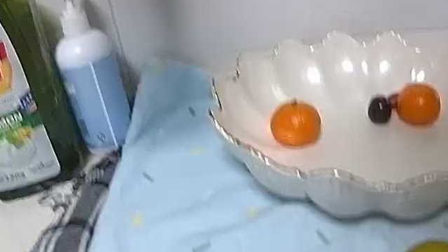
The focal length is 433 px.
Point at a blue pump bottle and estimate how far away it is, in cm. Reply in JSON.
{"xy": [90, 90], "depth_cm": 40.9}
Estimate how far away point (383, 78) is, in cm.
43.3
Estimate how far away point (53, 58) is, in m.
0.39
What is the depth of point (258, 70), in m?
0.43
